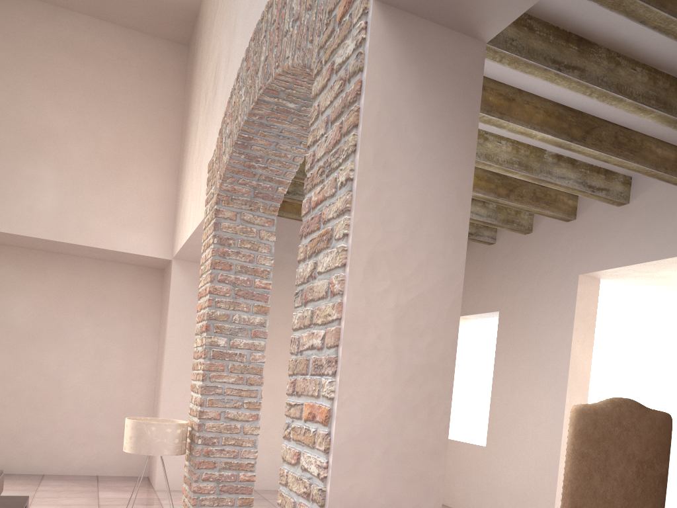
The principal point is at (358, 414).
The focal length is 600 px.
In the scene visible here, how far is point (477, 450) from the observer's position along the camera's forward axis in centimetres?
597

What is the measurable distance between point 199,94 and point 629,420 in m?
4.08

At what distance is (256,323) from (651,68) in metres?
2.56

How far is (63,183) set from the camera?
5.38m

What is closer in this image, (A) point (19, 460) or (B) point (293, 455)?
(B) point (293, 455)

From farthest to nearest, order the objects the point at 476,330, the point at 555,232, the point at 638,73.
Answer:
the point at 476,330, the point at 555,232, the point at 638,73

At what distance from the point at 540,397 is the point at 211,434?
2.88 metres

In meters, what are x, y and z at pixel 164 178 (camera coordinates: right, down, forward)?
(-1.86, -2.25, 5.72)

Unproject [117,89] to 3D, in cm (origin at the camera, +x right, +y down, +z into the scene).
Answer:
(-222, -298, 550)

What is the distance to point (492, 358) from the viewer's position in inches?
399

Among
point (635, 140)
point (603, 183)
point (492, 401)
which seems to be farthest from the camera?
point (492, 401)

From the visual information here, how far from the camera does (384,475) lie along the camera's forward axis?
5.88 feet

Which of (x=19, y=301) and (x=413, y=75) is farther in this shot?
(x=19, y=301)

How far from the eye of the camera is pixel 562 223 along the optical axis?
5076mm

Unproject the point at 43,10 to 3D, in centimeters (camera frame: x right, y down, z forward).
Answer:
(-274, -351, 522)

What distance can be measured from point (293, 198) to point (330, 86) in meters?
3.25

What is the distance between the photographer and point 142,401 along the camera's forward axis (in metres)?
6.44

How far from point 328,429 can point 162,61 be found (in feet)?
17.8

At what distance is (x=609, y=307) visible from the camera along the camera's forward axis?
27.2 feet

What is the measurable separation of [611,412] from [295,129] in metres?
2.17

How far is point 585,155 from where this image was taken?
3.68 m

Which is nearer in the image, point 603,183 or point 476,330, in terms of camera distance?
point 603,183

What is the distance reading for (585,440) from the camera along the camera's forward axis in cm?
303
